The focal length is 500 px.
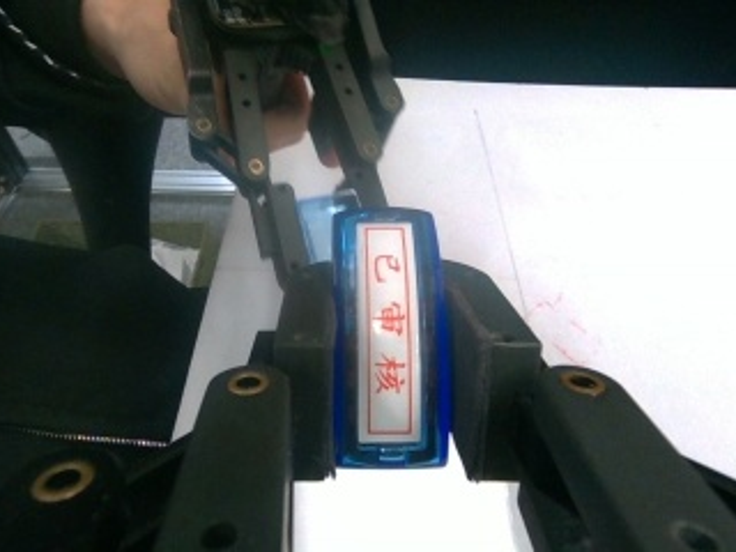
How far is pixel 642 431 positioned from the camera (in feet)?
0.207

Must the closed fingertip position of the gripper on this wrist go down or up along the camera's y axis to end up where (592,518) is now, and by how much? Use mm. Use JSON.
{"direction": "down", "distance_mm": 20}

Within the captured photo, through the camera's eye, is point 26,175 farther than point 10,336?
Yes

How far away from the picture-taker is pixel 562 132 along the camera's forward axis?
0.442 m

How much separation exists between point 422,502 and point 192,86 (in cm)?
20.5

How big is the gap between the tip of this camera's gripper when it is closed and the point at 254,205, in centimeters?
7.5

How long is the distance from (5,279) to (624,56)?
0.600 metres

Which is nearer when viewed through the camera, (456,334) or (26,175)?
(456,334)

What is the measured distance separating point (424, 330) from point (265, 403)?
0.035 metres

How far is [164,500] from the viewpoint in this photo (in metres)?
0.064

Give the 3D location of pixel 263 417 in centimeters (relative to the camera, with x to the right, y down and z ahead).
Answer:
(-1.3, 1.8, 6.3)

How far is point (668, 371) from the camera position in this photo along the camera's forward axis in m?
0.296

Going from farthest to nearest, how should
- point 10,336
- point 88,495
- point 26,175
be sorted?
point 26,175 > point 10,336 > point 88,495

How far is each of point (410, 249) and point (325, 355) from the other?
0.095 feet

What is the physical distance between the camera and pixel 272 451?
0.188 ft

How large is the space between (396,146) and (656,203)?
20.4 cm

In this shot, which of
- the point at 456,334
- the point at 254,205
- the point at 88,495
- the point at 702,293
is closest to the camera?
the point at 88,495

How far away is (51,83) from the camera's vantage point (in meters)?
0.268

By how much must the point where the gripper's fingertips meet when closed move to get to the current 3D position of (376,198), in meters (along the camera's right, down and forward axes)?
(0.000, -0.035, 0.076)

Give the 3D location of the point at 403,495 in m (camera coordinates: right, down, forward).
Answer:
(0.017, 0.105, 0.241)

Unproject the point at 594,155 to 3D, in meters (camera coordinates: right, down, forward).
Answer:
(0.186, -0.100, 0.422)

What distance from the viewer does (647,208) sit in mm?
384

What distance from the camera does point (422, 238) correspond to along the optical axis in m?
0.096

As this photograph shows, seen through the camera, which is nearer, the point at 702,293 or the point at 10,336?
the point at 10,336

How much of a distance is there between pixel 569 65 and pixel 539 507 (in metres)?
0.551

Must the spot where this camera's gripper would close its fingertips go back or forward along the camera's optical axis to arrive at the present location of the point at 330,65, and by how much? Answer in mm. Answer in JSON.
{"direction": "forward", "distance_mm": 69}

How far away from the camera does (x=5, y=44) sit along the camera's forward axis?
0.258 meters
